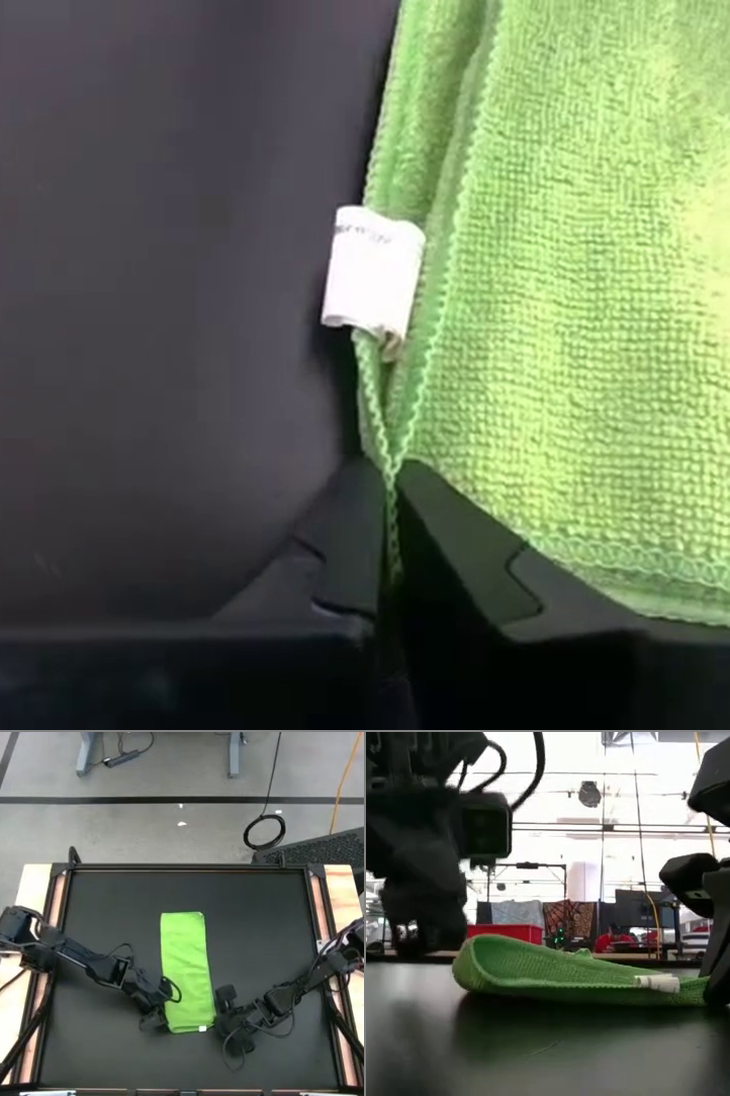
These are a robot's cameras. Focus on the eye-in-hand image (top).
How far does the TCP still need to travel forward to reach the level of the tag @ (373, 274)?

Looks like 0.021 metres.

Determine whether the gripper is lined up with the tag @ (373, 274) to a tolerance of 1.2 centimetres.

No

